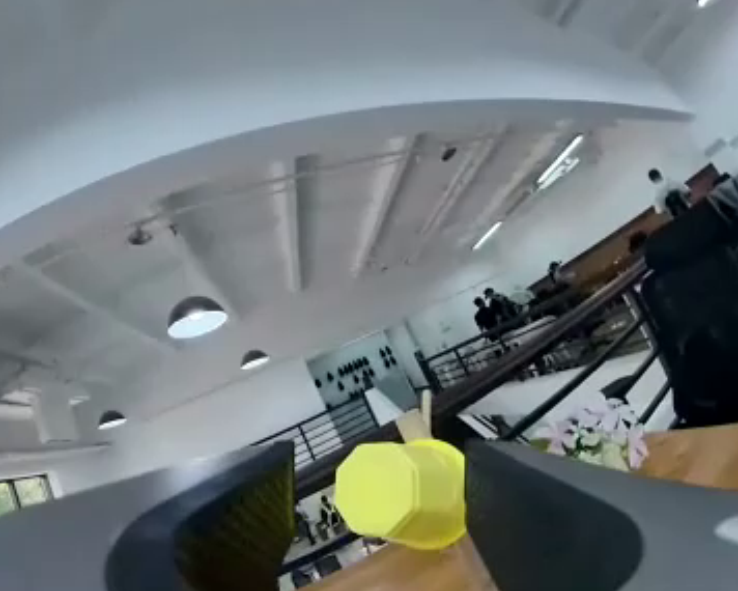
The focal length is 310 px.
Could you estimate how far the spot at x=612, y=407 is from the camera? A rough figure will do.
16 in
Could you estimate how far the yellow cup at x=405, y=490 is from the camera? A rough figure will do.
5 in
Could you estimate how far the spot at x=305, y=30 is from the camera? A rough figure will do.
57 in
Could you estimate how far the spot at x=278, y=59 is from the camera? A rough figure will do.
52 in
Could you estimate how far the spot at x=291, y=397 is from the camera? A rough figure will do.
258 in
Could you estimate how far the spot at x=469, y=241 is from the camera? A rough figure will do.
303 in
